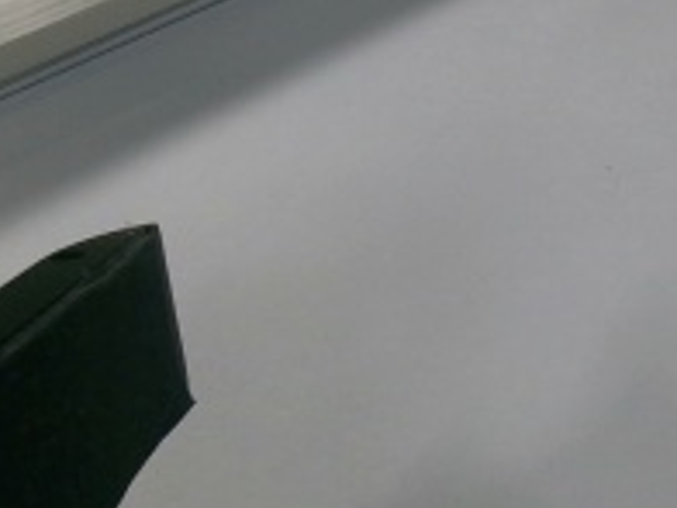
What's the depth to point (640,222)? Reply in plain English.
Roughly 17.5 cm.
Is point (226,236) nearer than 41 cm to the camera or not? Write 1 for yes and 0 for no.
1
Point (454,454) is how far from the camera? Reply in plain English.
14.4 cm from the camera.
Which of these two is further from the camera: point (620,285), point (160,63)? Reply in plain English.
Point (160,63), by depth.
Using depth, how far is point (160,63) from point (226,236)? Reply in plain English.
Roughly 7.1 cm in a straight line.
